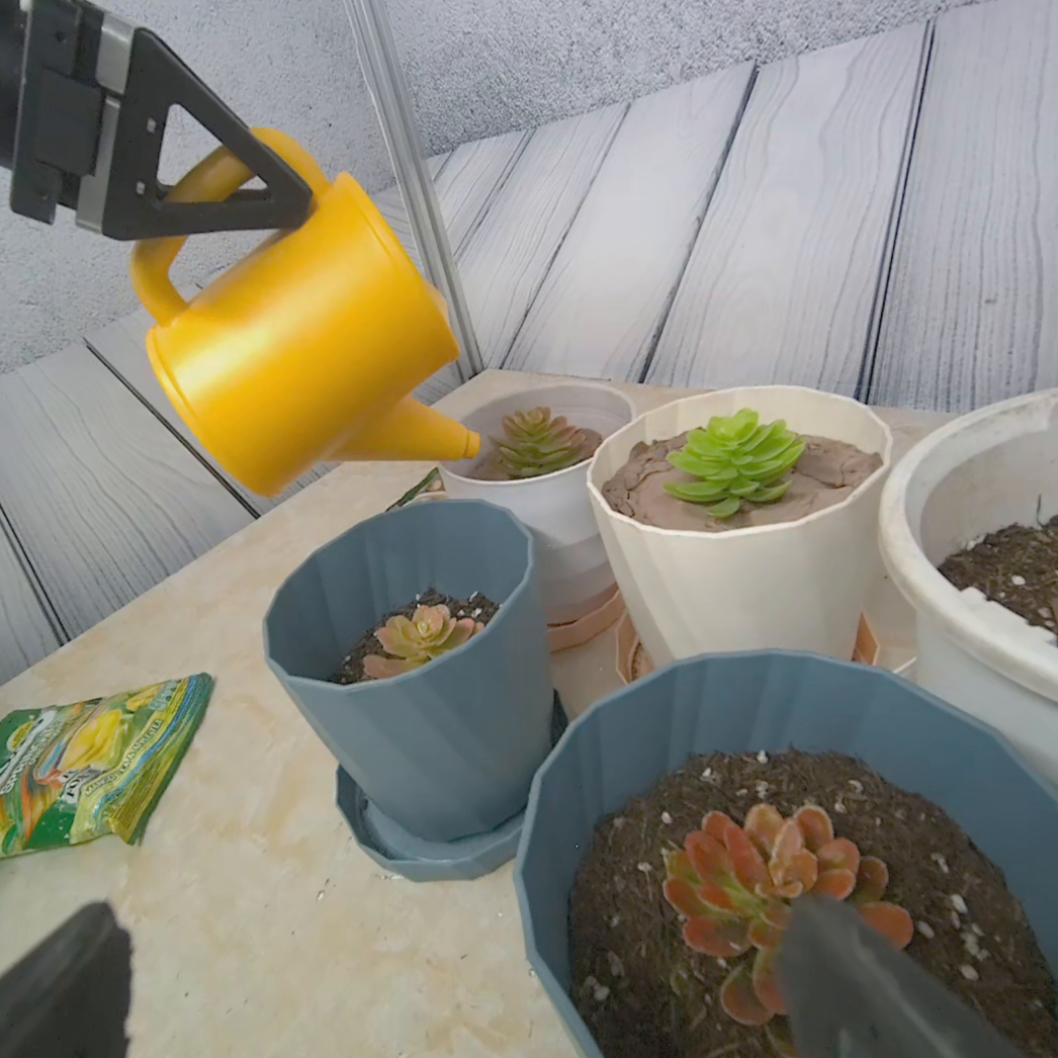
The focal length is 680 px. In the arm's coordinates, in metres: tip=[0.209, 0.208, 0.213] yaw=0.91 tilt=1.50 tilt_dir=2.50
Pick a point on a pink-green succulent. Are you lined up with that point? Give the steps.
Pink-green succulent: at (541, 440)
Going straight down, the gripper lands: below the image
Offset right in the image ≈ 0.020 m
Offset up in the image ≈ 0.326 m
Image right, in the arm's axes = (cos(yaw), sin(yaw)) = (cos(0.91), sin(0.91)) = (0.614, 0.790)
Image up, in the arm's axes = (-sin(yaw), cos(yaw)) = (-0.790, 0.614)
Move = offset right * image right + offset up * image up = 0.020 * (0.614, 0.790) + 0.326 * (-0.790, 0.614) = (-0.245, 0.216) m
Goal = tip + move = (0.209, 0.208) + (-0.245, 0.216) = (-0.036, 0.424) m
Distance to move = sqrt((-0.245)^2 + 0.216^2) = 0.327 m
Lined up (within 0.02 m)? 0.327 >= 0.02, so no
